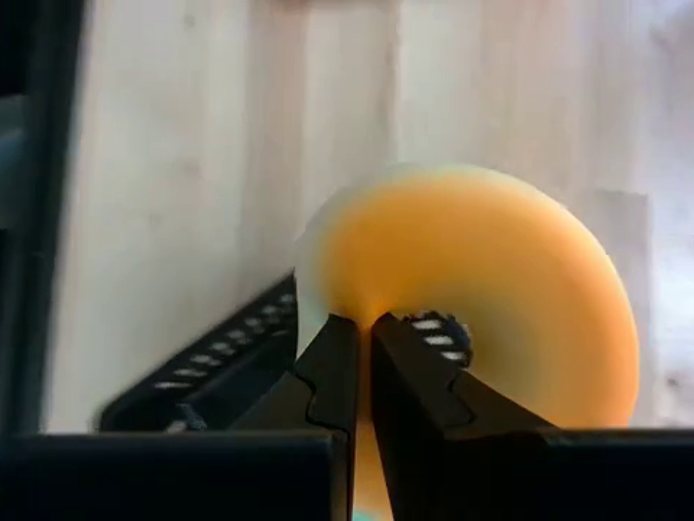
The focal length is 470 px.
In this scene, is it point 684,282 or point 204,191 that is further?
point 684,282

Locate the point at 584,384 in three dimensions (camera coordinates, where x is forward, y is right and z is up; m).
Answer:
(0.103, 0.051, -0.027)

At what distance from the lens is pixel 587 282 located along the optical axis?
101 mm

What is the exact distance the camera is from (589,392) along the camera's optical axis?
0.10 meters

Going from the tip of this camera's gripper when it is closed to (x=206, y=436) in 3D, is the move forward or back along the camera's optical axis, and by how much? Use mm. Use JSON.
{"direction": "back", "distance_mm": 72}

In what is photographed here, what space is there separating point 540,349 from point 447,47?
7.13 inches

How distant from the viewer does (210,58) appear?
8.32 inches

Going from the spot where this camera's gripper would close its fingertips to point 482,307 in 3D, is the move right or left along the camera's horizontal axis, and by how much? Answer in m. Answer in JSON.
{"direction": "right", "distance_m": 0.024}

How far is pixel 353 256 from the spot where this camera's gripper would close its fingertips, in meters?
0.02

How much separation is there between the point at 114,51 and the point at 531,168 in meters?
0.20

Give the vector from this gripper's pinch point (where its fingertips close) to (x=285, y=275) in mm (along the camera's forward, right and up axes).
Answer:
(97, -33, 11)

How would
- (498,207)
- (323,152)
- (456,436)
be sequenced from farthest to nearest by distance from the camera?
(323,152), (498,207), (456,436)

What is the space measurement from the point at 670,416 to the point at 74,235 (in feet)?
0.95

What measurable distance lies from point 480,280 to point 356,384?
0.136ft

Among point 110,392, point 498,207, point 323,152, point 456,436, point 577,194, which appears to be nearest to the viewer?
point 456,436

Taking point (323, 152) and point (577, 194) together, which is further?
point (577, 194)

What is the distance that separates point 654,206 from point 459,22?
13.8 centimetres

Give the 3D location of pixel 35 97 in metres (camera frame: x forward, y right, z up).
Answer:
(0.195, -0.134, 0.070)

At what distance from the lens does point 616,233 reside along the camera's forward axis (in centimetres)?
24.2

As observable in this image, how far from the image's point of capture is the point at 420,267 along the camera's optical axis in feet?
0.34

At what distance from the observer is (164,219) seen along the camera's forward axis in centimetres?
20.1

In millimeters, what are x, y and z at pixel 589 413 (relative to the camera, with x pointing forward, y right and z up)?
(104, 52, -33)

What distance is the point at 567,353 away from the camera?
0.337 ft

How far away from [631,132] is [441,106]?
0.342 ft

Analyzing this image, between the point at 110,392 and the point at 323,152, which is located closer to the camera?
the point at 110,392

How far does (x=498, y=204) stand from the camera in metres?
0.10

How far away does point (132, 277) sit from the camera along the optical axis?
0.642ft
